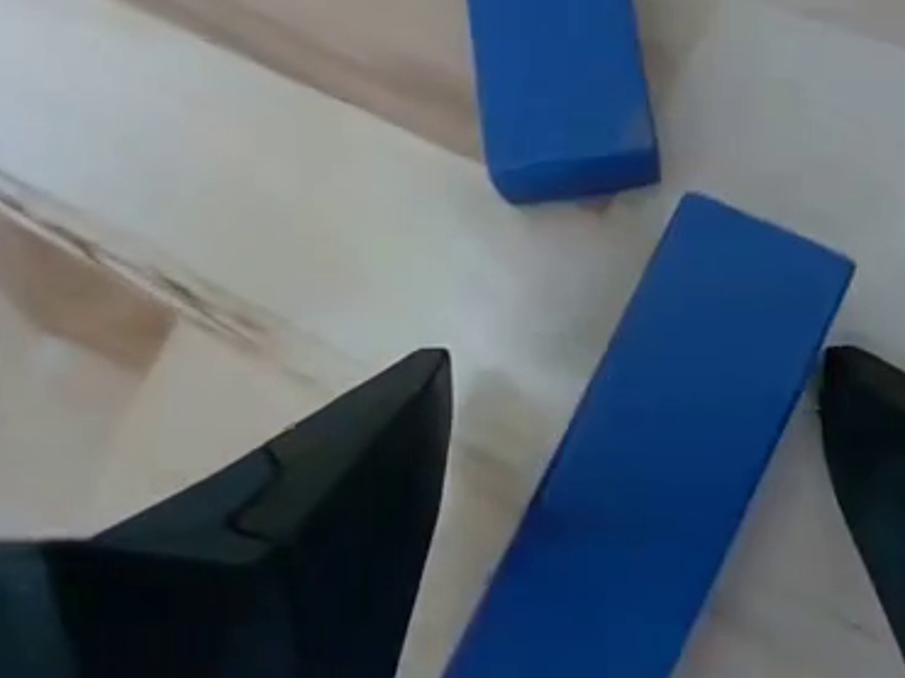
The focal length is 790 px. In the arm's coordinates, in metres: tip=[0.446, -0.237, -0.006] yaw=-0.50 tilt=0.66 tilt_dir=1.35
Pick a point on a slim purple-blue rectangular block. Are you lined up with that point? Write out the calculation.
Slim purple-blue rectangular block: pixel (608, 569)
Where the gripper would land if lowered vertically: (646, 388)
Offset right in the picture ≈ -0.002 m
Offset up in the picture ≈ -0.022 m
Picture right, in the arm's axes = (cos(yaw), sin(yaw)) = (cos(-0.50), sin(-0.50)) = (0.878, -0.479)
Picture up, in the arm's axes = (-sin(yaw), cos(yaw)) = (0.479, 0.878)
Move = offset right × picture right + offset up × picture up = -0.002 × (0.878, -0.479) + (-0.022) × (0.479, 0.878) = (-0.012, -0.018) m
Target = tip + move = (0.446, -0.237) + (-0.012, -0.018) = (0.434, -0.255) m
Distance to move = √((-0.012)² + (-0.018)²) = 0.022 m
Lined up (within 0.02 m)? 0.022 ≥ 0.02, so no
